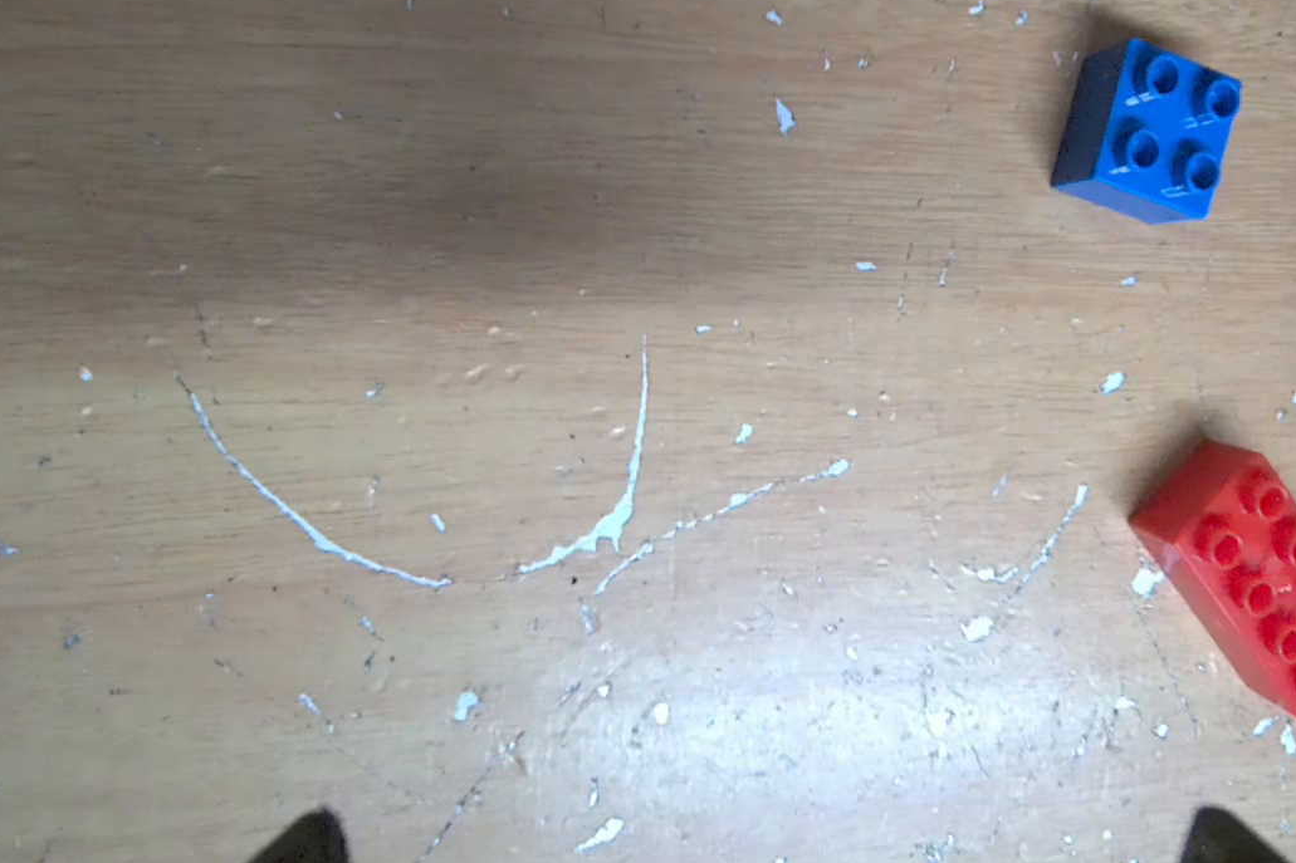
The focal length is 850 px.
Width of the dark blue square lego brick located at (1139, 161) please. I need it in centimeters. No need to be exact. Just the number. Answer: 4
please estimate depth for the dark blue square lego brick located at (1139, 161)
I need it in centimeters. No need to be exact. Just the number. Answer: 20
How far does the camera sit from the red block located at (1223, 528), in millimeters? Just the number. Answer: 213
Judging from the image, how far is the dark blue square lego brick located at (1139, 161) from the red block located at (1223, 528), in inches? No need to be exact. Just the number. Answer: 3
